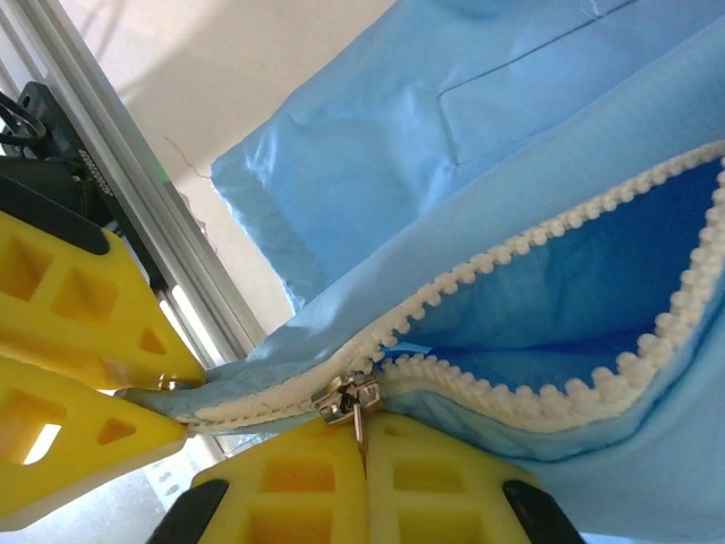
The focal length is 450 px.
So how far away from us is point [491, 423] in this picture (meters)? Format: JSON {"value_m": 0.073}
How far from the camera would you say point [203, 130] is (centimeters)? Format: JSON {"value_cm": 27.9}
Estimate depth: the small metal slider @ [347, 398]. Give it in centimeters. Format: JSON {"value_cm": 8.0}
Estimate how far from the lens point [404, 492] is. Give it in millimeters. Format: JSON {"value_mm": 62}
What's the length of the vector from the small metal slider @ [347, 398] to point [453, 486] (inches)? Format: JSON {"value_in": 0.9}
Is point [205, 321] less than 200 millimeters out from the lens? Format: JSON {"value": false}
